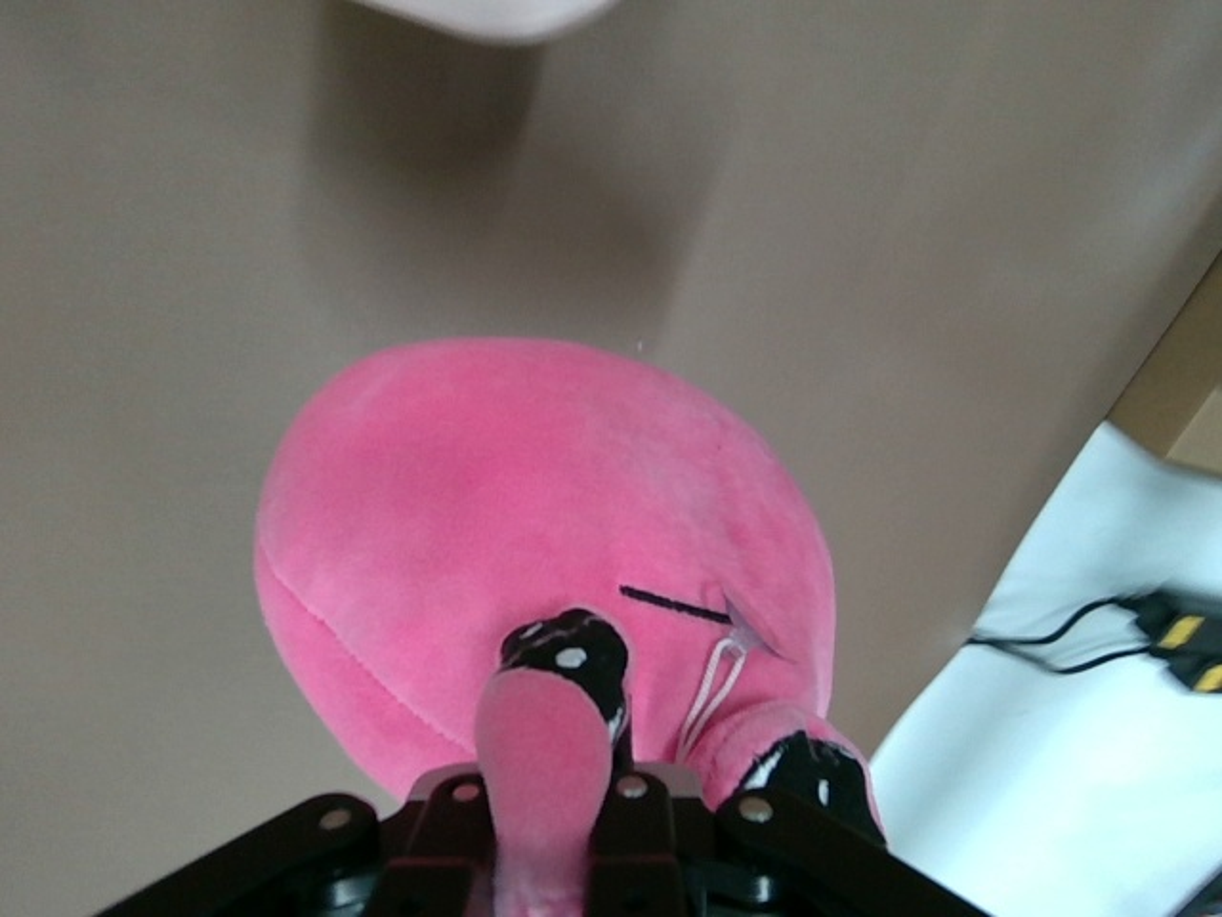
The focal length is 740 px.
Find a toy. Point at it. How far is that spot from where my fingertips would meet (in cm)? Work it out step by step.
Where the fingertips would meet: pixel (566, 730), depth ≈ 16.4 cm
Toy: pixel (537, 562), depth ≈ 17.0 cm
Forward = object depth - fingertip depth = 17.0 - 16.4 = 0.6 cm
Right of the fingertips ≈ -0.7 cm
Down from the fingertips ≈ -3.7 cm
Straight-line distance = √(forward² + right² + down²) = √(0.6² + (-0.7)² + (-3.7)²) = 3.8 cm
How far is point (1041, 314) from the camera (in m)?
0.491
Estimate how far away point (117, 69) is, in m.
0.352
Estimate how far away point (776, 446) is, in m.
0.509
